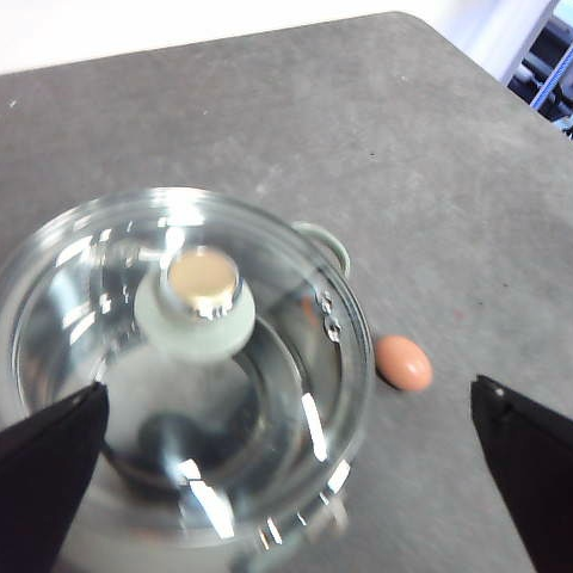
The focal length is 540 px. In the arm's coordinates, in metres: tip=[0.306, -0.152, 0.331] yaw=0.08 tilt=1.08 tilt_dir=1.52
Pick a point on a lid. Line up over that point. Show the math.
Lid: at (182, 299)
Going straight down, the gripper lands: below the picture
Gap right in the picture ≈ -0.034 m
Gap up in the picture ≈ 0.117 m
Picture right, in the arm's axes = (cos(yaw), sin(yaw)) = (cos(0.08), sin(0.08)) = (0.997, 0.080)
Picture up, in the arm's axes = (-sin(yaw), cos(yaw)) = (-0.080, 0.997)
Move = gap right · picture right + gap up · picture up = -0.034 · (0.997, 0.080) + 0.117 · (-0.080, 0.997) = (-0.043, 0.114) m
Goal = tip + move = (0.306, -0.152) + (-0.043, 0.114) = (0.263, -0.038) m
Length of the move = √((-0.043)² + 0.114²) = 0.122 m
Already lined up (within 0.02 m)? 0.122 ≥ 0.02, so no
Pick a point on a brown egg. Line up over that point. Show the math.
Brown egg: at (402, 361)
Going straight down, the gripper lands: below the picture
Gap right in the picture ≈ 0.167 m
Gap up in the picture ≈ 0.203 m
Picture right, in the arm's axes = (cos(yaw), sin(yaw)) = (cos(0.08), sin(0.08)) = (0.997, 0.080)
Picture up, in the arm's axes = (-sin(yaw), cos(yaw)) = (-0.080, 0.997)
Move = gap right · picture right + gap up · picture up = 0.167 · (0.997, 0.080) + 0.203 · (-0.080, 0.997) = (0.150, 0.216) m
Goal = tip + move = (0.306, -0.152) + (0.150, 0.216) = (0.456, 0.064) m
Length of the move = √(0.150² + 0.216²) = 0.263 m
Already lined up (within 0.02 m)? 0.263 ≥ 0.02, so no
